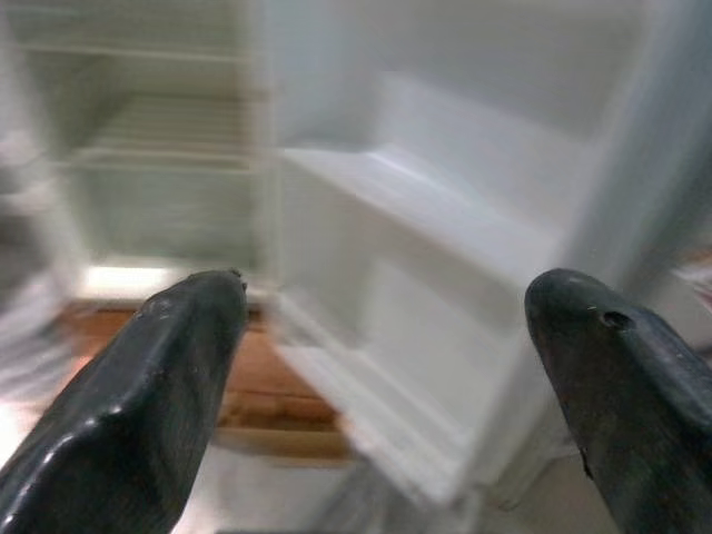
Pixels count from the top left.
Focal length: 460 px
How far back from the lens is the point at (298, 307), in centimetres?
60.4
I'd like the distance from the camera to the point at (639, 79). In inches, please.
10.0
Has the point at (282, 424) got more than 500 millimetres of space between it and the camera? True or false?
True.
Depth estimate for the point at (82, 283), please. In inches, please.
31.3
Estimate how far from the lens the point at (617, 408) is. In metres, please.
0.070
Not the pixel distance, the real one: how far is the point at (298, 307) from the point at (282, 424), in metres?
0.350
